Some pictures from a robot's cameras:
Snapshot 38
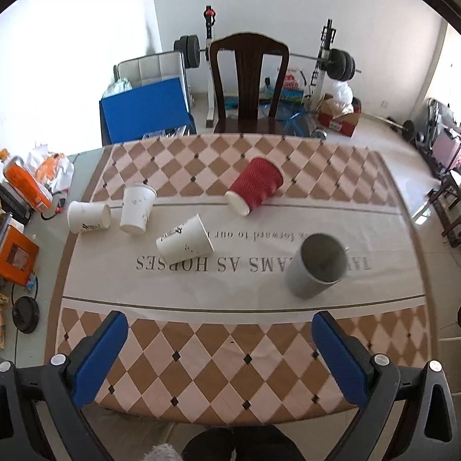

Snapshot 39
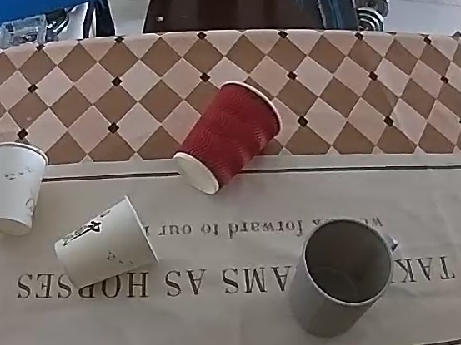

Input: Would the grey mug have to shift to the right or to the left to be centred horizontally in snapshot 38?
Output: left
